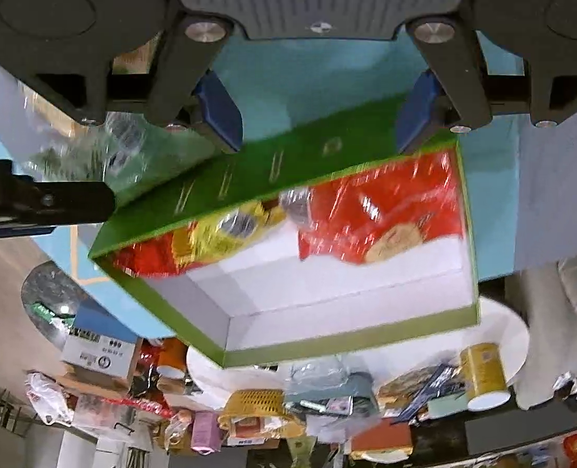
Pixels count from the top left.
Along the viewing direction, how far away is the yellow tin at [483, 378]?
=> The yellow tin at [483, 378] sits about 61.8cm away.
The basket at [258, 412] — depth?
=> Roughly 79.0cm.
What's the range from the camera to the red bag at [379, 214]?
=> It's roughly 25.1cm from the lens.
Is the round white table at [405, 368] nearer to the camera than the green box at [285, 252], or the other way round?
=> The green box is closer.
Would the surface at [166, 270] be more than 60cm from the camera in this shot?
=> No
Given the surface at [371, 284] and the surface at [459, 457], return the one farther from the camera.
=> Probably the surface at [459, 457].
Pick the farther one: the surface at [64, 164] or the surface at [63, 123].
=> That's the surface at [64, 164].
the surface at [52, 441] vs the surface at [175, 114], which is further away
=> I'd go with the surface at [52, 441].
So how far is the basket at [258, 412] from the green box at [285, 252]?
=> ~57.2cm
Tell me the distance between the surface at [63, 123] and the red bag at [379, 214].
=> Roughly 21.3cm.
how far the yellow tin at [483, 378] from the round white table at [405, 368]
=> Approximately 17.2cm.
